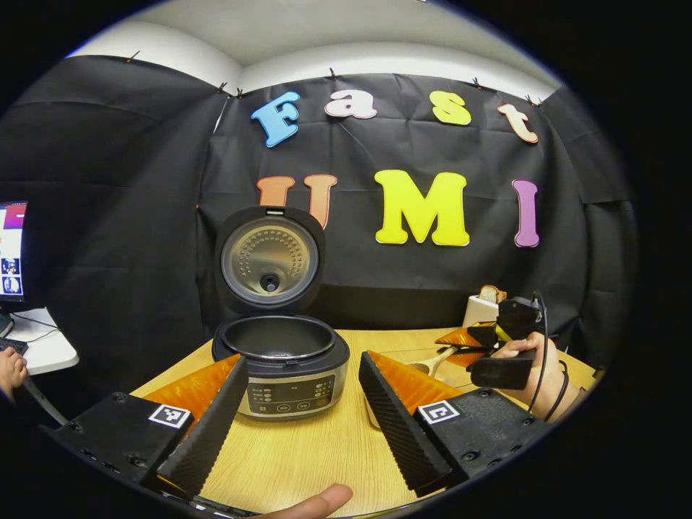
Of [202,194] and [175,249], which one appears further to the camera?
[202,194]

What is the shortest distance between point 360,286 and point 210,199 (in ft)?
2.343

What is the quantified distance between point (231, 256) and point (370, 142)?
0.680 m

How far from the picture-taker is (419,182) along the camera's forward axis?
0.712m

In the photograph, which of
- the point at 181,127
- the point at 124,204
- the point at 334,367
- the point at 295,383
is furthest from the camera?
the point at 181,127

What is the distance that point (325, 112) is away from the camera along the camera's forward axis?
779 mm

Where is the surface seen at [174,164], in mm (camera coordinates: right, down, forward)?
(-678, -457, 664)

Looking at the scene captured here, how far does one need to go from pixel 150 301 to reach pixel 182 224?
0.374 metres

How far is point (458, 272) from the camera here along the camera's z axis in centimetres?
71.0

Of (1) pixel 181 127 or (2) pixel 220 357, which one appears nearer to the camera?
(2) pixel 220 357

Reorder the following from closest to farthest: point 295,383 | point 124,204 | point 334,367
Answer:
point 295,383 → point 334,367 → point 124,204

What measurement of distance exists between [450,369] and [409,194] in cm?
60.3

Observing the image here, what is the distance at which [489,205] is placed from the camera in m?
0.662

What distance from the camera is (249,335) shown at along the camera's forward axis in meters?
0.367

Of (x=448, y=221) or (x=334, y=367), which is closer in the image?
(x=334, y=367)

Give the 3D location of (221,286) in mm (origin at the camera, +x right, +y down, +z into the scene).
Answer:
(-235, 59, 386)

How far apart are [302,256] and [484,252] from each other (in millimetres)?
614

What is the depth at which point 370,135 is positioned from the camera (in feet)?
2.430

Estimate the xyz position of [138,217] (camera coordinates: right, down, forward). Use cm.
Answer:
(-73.6, -18.3, 55.8)

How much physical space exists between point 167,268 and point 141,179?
42.2 cm

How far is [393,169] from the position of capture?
730 mm

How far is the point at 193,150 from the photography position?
2.399 feet

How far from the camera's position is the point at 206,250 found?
795 mm
